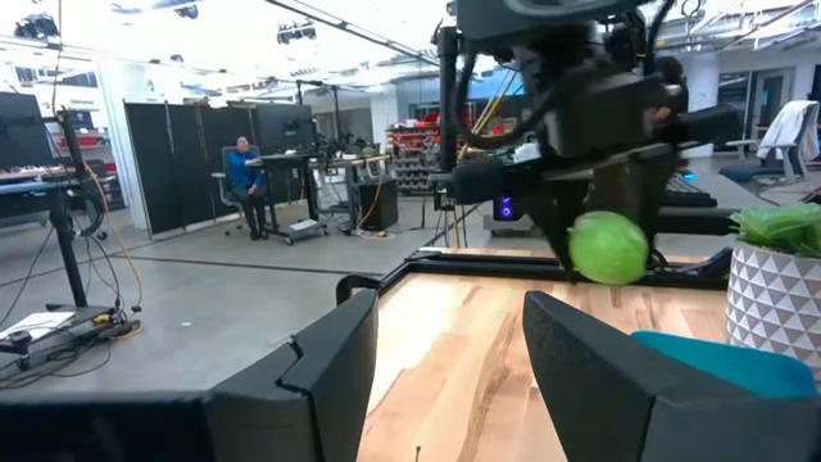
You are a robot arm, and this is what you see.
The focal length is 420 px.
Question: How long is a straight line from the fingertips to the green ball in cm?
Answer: 17.4 centimetres

